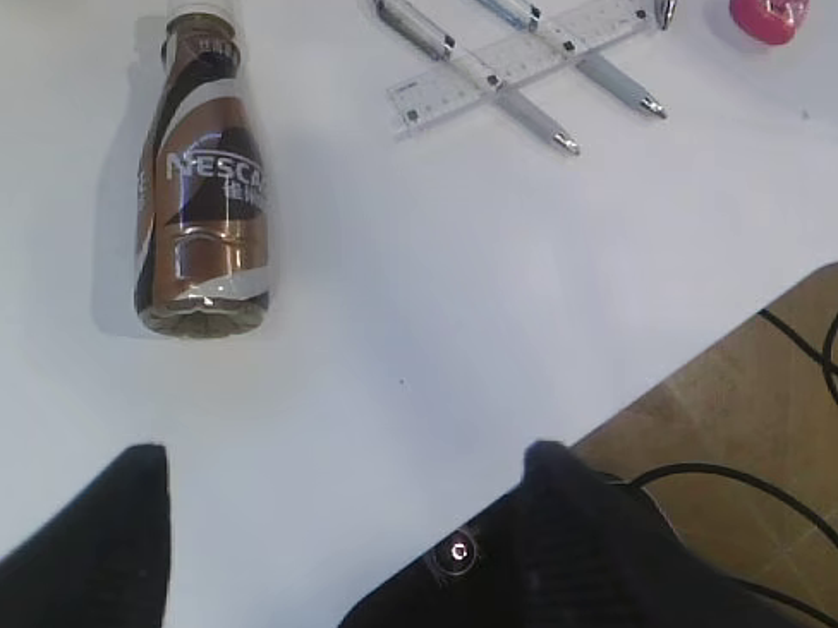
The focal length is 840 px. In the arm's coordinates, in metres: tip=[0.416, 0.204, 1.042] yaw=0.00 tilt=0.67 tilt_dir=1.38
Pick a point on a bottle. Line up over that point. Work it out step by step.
Bottle: at (201, 287)
Going straight down, the gripper lands at: (245, 522)
Gap right in the picture ~ -0.025 m
Gap up in the picture ~ 0.091 m
Picture right, in the arm's axes = (cos(yaw), sin(yaw)) = (cos(0.00), sin(0.00)) = (1.000, 0.000)
Picture up, in the arm's axes = (-sin(yaw), cos(yaw)) = (0.000, 1.000)
Move = gap right * picture right + gap up * picture up = -0.025 * (1.000, 0.000) + 0.091 * (0.000, 1.000) = (-0.025, 0.091) m
Goal = tip + move = (0.416, 0.204) + (-0.025, 0.091) = (0.391, 0.295) m
Distance to move = sqrt((-0.025)**2 + 0.091**2) = 0.094 m
Already lined up (within 0.02 m)? 0.094 >= 0.02, so no
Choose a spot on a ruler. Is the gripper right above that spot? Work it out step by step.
Ruler: at (430, 98)
Going straight down, the gripper lands at: (245, 522)
Gap right in the picture ~ 0.086 m
Gap up in the picture ~ 0.213 m
Picture right, in the arm's axes = (cos(yaw), sin(yaw)) = (cos(0.00), sin(0.00)) = (1.000, 0.000)
Picture up, in the arm's axes = (-sin(yaw), cos(yaw)) = (0.000, 1.000)
Move = gap right * picture right + gap up * picture up = 0.086 * (1.000, 0.000) + 0.213 * (0.000, 1.000) = (0.086, 0.213) m
Goal = tip + move = (0.416, 0.204) + (0.086, 0.213) = (0.502, 0.417) m
Distance to move = sqrt(0.086**2 + 0.213**2) = 0.230 m
Lined up (within 0.02 m)? 0.230 >= 0.02, so no
